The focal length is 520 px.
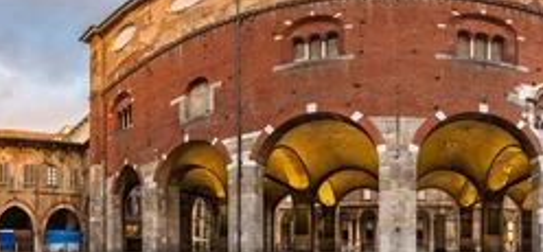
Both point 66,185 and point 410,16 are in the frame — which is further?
point 66,185

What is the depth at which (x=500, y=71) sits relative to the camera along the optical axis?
17618mm

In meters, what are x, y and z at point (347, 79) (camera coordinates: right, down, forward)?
(2.70, -1.59, 18.28)

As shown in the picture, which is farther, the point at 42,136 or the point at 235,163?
the point at 42,136

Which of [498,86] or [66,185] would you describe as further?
[66,185]

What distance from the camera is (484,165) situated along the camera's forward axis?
972 inches

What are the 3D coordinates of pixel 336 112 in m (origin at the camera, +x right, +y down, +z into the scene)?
(2.32, -0.46, 18.26)

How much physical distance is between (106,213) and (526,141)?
68.9 feet

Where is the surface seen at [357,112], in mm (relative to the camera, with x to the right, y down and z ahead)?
(3022, -466, 17926)

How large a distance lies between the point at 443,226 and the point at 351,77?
28.1 m

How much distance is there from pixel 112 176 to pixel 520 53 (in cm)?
2052

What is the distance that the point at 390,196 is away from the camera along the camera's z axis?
1666cm

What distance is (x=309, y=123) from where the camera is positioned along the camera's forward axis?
21.3 m

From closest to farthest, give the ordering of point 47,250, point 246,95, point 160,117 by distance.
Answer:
point 246,95
point 160,117
point 47,250

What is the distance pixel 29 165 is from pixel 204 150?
24311 mm

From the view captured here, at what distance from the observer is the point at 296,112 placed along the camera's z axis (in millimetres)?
19012

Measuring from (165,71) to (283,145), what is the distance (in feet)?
19.2

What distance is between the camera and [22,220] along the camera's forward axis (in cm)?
4389

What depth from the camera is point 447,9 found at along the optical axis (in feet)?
59.4

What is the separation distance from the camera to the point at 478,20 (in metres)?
18.2

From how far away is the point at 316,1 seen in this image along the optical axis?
1973cm

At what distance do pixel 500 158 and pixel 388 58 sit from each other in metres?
10.1

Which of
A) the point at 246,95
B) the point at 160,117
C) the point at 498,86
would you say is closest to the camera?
the point at 498,86
